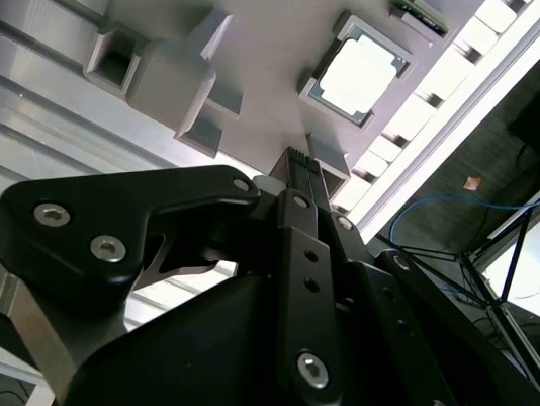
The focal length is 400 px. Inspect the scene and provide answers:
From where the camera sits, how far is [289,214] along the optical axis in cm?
11.5

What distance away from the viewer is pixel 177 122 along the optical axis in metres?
0.164

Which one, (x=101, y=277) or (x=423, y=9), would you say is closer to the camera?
(x=101, y=277)

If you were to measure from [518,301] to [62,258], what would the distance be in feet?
5.503

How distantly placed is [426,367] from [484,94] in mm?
293

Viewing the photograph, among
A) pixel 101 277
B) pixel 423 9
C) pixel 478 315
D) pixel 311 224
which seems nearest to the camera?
pixel 101 277

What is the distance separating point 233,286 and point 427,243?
1500 millimetres

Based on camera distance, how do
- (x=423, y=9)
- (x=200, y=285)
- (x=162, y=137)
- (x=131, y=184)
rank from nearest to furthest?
(x=131, y=184) < (x=423, y=9) < (x=162, y=137) < (x=200, y=285)

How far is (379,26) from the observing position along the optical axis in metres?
0.275

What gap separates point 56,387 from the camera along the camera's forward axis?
0.218 feet

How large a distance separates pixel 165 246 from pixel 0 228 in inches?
1.49

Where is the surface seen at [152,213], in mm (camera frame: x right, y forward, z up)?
(-26, 89, -2)

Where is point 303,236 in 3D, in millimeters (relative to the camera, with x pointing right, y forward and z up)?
(9, 104, -9)

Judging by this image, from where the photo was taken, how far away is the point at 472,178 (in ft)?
4.328

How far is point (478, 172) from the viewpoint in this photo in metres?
1.308

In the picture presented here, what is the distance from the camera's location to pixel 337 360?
7.0 centimetres

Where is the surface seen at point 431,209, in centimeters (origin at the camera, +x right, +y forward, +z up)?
(55.2, 138.2, -2.1)

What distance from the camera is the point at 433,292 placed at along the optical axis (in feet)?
0.366

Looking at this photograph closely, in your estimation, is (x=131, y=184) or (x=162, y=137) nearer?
(x=131, y=184)

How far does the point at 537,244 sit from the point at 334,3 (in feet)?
4.344

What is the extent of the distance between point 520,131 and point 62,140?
4.091 feet

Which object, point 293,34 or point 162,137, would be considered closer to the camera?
point 293,34

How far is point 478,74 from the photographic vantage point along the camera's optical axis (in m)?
0.300
